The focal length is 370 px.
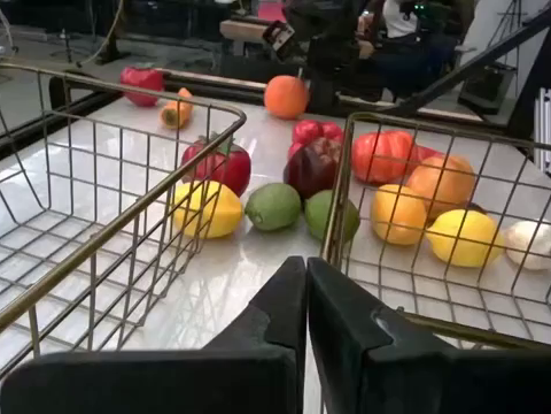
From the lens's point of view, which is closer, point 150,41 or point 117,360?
point 117,360

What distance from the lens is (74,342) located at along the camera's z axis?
234 mm

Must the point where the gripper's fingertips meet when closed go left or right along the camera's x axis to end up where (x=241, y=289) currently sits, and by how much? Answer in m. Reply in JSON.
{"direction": "left", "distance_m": 0.036}

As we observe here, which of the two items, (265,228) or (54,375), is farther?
(265,228)

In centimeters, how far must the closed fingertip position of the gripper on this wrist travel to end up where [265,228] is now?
24.0

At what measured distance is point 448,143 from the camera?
26.25 inches

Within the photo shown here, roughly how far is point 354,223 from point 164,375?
0.32 meters

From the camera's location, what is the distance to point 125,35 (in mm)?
4666

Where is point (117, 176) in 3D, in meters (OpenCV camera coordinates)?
(-0.183, -0.035, 0.427)

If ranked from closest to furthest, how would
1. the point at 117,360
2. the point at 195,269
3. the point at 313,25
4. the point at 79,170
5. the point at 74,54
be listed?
the point at 117,360, the point at 195,269, the point at 79,170, the point at 313,25, the point at 74,54

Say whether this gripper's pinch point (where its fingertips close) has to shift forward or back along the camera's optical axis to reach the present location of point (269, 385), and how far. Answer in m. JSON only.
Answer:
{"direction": "back", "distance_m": 0.074}

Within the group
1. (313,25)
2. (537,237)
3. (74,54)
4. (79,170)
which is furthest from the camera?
(74,54)

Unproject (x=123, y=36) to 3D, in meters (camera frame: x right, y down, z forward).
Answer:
(-1.929, -2.159, 4.676)

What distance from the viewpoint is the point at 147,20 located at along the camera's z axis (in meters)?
4.59

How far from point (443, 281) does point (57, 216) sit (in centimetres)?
36.1

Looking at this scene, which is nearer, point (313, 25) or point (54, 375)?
point (54, 375)

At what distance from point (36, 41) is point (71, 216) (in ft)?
18.13

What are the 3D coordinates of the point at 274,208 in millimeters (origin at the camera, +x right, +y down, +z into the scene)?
(-1, 2, 342)

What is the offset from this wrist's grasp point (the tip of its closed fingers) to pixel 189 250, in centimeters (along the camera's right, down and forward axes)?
(-8.2, 1.7, 20.6)

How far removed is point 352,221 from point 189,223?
0.15 metres

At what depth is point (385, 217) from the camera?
357 millimetres

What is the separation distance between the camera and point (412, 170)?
447 mm

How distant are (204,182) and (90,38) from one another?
531.1 centimetres

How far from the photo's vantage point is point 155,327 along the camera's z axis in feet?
0.84

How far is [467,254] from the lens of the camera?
0.33 m

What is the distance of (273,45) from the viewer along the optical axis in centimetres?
57.2
